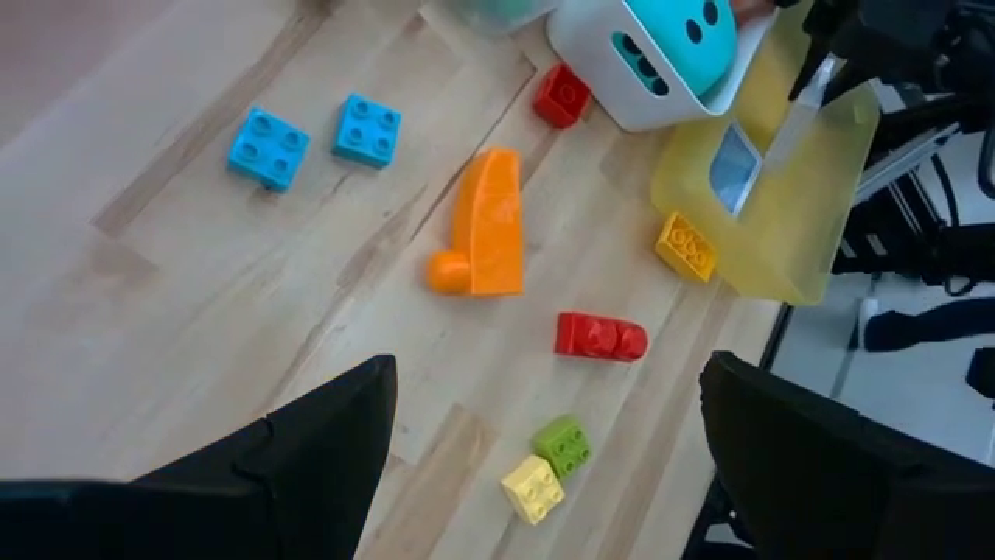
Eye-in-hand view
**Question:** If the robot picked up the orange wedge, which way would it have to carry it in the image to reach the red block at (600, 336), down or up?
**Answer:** Down.

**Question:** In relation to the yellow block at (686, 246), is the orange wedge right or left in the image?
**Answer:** Left.

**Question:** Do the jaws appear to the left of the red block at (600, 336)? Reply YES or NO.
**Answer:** YES.

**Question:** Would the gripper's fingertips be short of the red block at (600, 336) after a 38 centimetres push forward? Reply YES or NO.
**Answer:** NO.

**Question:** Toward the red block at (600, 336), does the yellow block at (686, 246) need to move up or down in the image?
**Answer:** Down.

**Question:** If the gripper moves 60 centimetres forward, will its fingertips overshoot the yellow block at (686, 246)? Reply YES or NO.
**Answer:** YES.

